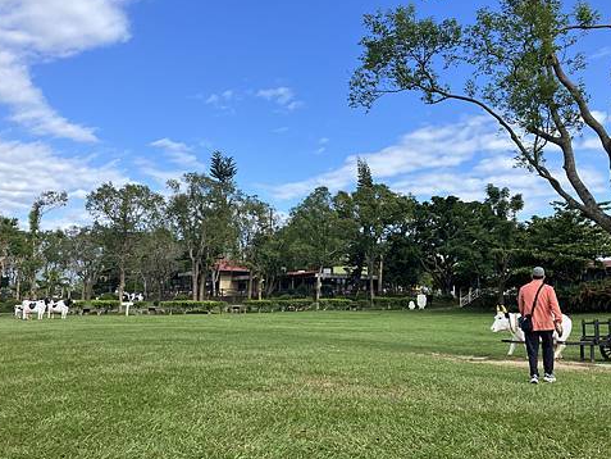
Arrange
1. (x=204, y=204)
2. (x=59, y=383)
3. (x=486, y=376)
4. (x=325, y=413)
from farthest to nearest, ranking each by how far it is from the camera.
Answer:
(x=204, y=204) → (x=486, y=376) → (x=59, y=383) → (x=325, y=413)

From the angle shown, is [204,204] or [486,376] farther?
[204,204]

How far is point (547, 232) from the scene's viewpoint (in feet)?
115

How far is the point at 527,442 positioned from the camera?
431 centimetres

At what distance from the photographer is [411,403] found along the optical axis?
18.6 ft

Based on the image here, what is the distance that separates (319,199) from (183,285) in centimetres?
2525

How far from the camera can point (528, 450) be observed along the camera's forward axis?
4135mm

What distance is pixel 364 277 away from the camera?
61.0 metres

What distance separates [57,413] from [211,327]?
50.2 ft

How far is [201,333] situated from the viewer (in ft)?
53.5

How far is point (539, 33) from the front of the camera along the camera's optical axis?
1130 centimetres

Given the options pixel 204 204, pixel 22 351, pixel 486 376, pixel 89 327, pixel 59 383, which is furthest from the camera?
pixel 204 204

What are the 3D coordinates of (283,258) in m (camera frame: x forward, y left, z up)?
(48.55, 1.81, -2.40)

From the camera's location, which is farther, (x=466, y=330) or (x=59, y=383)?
(x=466, y=330)

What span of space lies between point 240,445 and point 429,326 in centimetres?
2027

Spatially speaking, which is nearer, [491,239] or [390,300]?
[491,239]

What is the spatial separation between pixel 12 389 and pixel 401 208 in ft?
134

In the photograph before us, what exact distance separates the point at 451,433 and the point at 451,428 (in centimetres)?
15

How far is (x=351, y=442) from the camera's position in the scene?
14.0ft

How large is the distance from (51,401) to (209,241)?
39296 mm

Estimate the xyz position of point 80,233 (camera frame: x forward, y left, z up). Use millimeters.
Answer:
(51842, 19963, -411)

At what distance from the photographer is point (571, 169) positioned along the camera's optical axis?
1175cm

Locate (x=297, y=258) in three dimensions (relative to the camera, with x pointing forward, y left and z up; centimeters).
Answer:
(4652, 61, -230)
